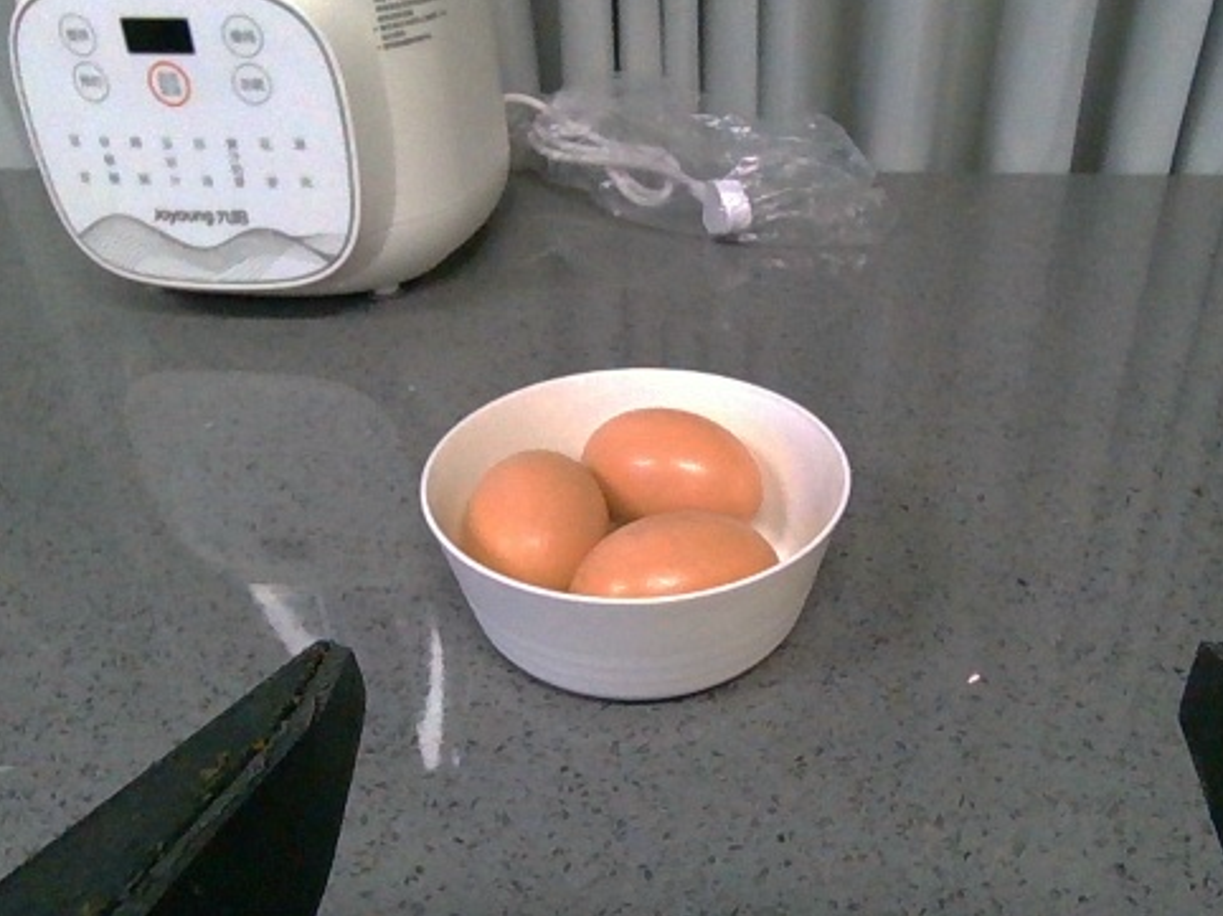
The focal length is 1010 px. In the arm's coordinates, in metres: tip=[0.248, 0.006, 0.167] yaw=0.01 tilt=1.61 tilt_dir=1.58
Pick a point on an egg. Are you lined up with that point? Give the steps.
Egg: pixel (673, 551)
Where the gripper would land if lowered vertically: below the image
Offset right in the image ≈ -0.010 m
Offset up in the image ≈ 0.131 m
Image right, in the arm's axes = (cos(yaw), sin(yaw)) = (cos(0.01), sin(0.01)) = (1.000, 0.010)
Image up, in the arm's axes = (-sin(yaw), cos(yaw)) = (-0.010, 1.000)
Move = offset right × image right + offset up × image up = -0.010 × (1.000, 0.010) + 0.131 × (-0.010, 1.000) = (-0.011, 0.131) m
New position = tip + move = (0.248, 0.006) + (-0.011, 0.131) = (0.237, 0.137) m
Length of the move = √((-0.011)² + 0.131²) = 0.131 m
Lined up (within 0.02 m)? 0.131 ≥ 0.02, so no
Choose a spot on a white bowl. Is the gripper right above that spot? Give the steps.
White bowl: pixel (587, 645)
Where the gripper would land if lowered vertically: below the image
Offset right in the image ≈ -0.031 m
Offset up in the image ≈ 0.113 m
Image right, in the arm's axes = (cos(yaw), sin(yaw)) = (cos(0.01), sin(0.01)) = (1.000, 0.010)
Image up, in the arm's axes = (-sin(yaw), cos(yaw)) = (-0.010, 1.000)
Move = offset right × image right + offset up × image up = -0.031 × (1.000, 0.010) + 0.113 × (-0.010, 1.000) = (-0.032, 0.113) m
New position = tip + move = (0.248, 0.006) + (-0.032, 0.113) = (0.216, 0.119) m
Length of the move = √((-0.032)² + 0.113²) = 0.117 m
Lined up (within 0.02 m)? 0.117 ≥ 0.02, so no
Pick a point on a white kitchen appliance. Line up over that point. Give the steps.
White kitchen appliance: pixel (255, 31)
Where the gripper would land if lowered vertically: below the image
Offset right in the image ≈ -0.173 m
Offset up in the image ≈ 0.349 m
Image right, in the arm's axes = (cos(yaw), sin(yaw)) = (cos(0.01), sin(0.01)) = (1.000, 0.010)
Image up, in the arm's axes = (-sin(yaw), cos(yaw)) = (-0.010, 1.000)
Move = offset right × image right + offset up × image up = -0.173 × (1.000, 0.010) + 0.349 × (-0.010, 1.000) = (-0.176, 0.347) m
New position = tip + move = (0.248, 0.006) + (-0.176, 0.347) = (0.072, 0.353) m
Length of the move = √((-0.176)² + 0.347²) = 0.389 m
Lined up already (within 0.02 m)? 0.389 ≥ 0.02, so no
